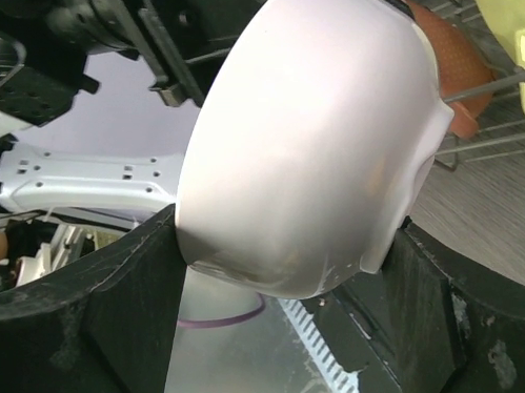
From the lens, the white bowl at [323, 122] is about 11 centimetres away.
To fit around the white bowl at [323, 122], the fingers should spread 6 centimetres.
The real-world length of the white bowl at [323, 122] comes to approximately 9 centimetres.
